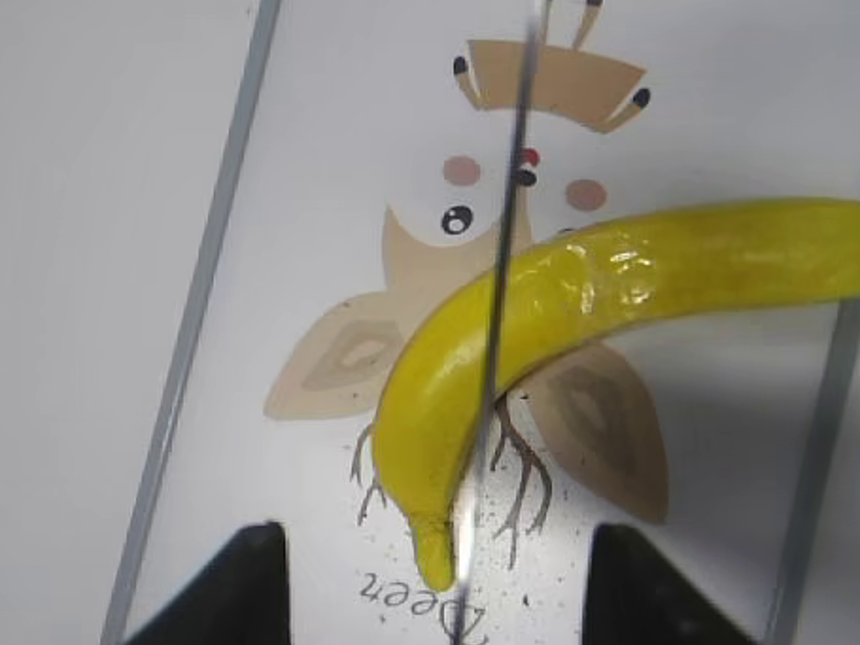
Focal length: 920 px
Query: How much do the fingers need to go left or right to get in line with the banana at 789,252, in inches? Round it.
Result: Right 4 inches
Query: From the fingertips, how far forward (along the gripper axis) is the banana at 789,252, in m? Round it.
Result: 0.16 metres
